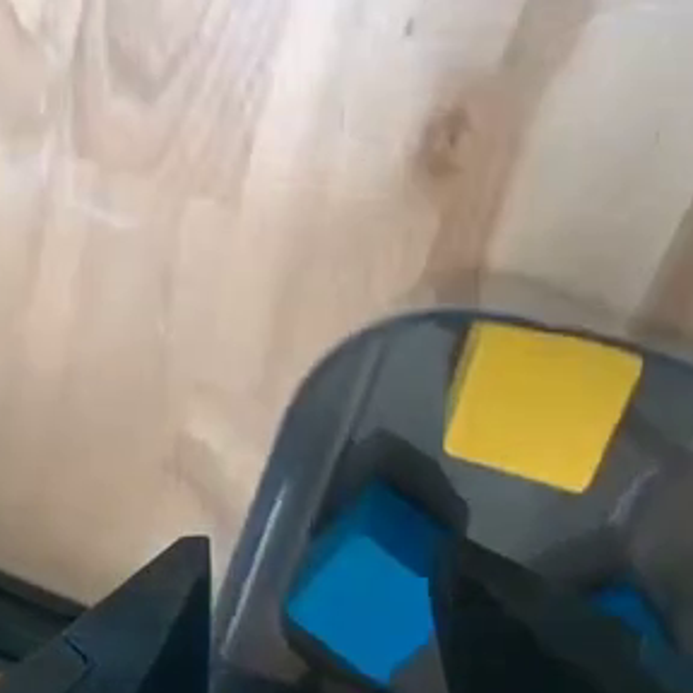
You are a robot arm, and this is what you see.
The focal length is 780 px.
Operator: If the image is cropped to the columns between its left edge and the yellow block located at (545, 403)'s center, is the blue block located at (359, 600)'s center inside the crop?
Robot: yes
Operator: After img = np.flipud(img), which side of the blue block located at (359, 600) is the yellow block located at (545, 403) on, right or left?
Robot: right
Operator: Sorting the yellow block located at (545, 403) and the blue block located at (359, 600) by pixel row counted from the top, largest first, which ends up first in the list: the yellow block located at (545, 403) or the blue block located at (359, 600)?
Robot: the blue block
